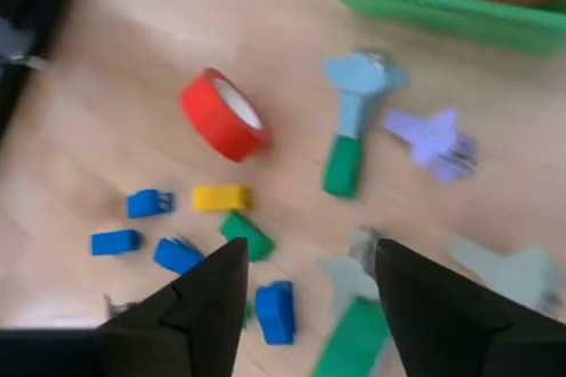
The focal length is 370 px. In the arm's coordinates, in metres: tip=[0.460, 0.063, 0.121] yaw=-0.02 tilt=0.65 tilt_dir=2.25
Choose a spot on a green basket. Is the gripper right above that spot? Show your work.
Green basket: pixel (536, 29)
Going straight down, the gripper lands at: (394, 247)
Gap right in the picture ≈ 0.074 m
Gap up in the picture ≈ 0.101 m
Picture right, in the arm's axes = (cos(yaw), sin(yaw)) = (cos(-0.02), sin(-0.02)) = (1.000, -0.020)
Picture up, in the arm's axes = (-sin(yaw), cos(yaw)) = (0.020, 1.000)
Move = gap right × picture right + gap up × picture up = 0.074 × (1.000, -0.020) + 0.101 × (0.020, 1.000) = (0.076, 0.100) m
New position = tip + move = (0.460, 0.063) + (0.076, 0.100) = (0.536, 0.163) m
Distance to move = √(0.076² + 0.100²) = 0.126 m
Lined up (within 0.02 m)? 0.126 ≥ 0.02, so no
